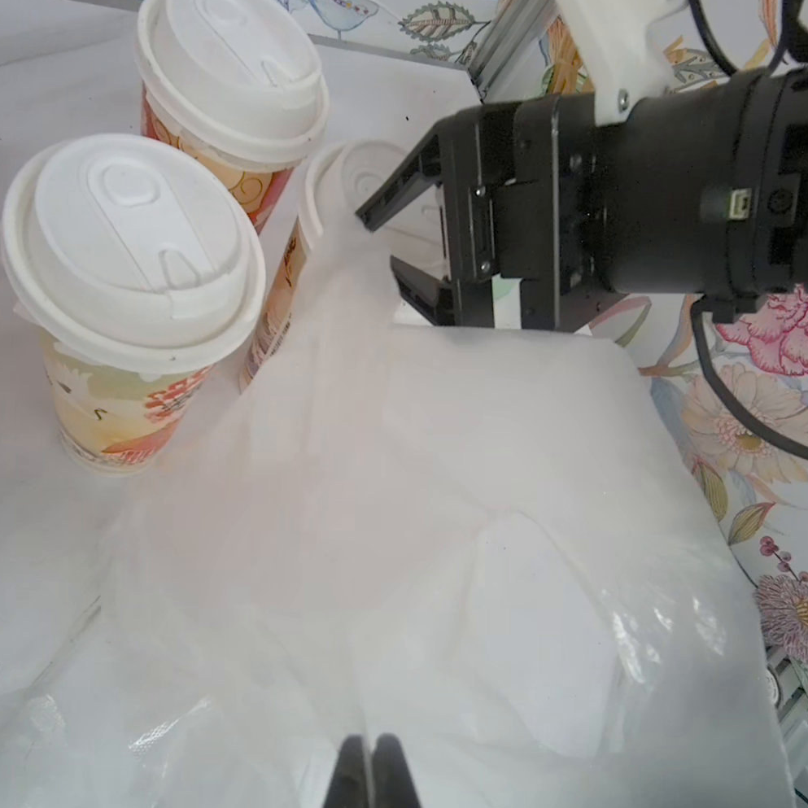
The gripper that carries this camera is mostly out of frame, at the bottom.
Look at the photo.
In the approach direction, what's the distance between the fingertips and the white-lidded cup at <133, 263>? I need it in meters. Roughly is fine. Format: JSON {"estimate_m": 0.13}
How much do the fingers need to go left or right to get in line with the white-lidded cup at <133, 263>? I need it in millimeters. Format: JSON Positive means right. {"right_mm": -81}
